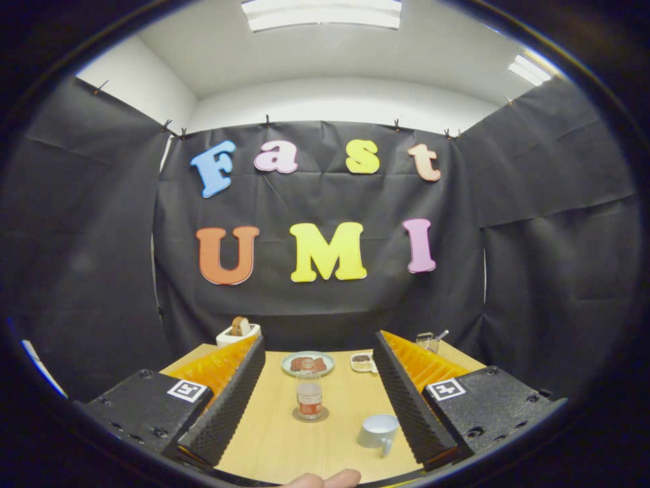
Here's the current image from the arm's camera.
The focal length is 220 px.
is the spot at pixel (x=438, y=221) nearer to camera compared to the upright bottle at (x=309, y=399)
No

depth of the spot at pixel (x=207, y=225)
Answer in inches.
It's about 38.9 in away.

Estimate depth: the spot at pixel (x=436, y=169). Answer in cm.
113.2 cm from the camera.

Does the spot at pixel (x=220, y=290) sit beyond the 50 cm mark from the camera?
Yes

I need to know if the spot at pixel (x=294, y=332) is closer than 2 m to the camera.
Yes

